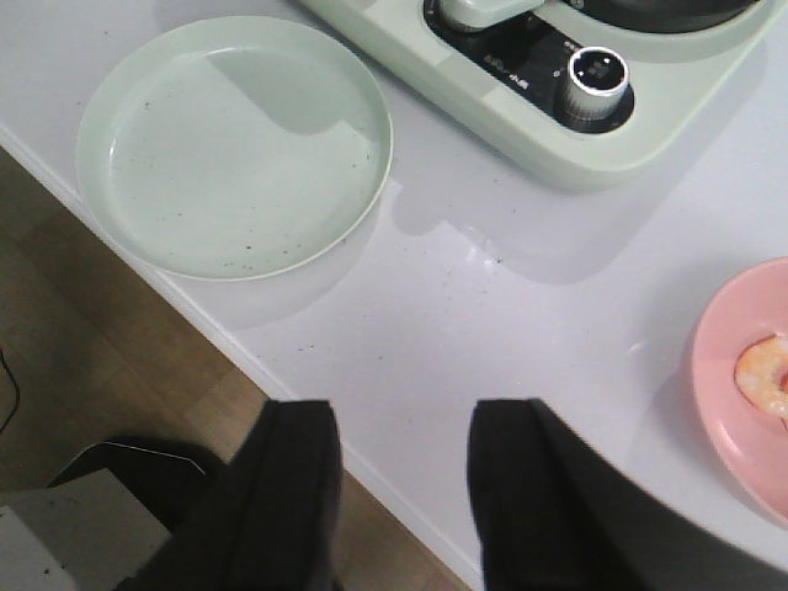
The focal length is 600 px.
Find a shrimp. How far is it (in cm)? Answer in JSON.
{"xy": [761, 366], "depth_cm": 32.6}
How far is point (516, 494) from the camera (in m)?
0.083
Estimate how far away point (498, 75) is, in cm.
33.7
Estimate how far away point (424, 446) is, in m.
0.319
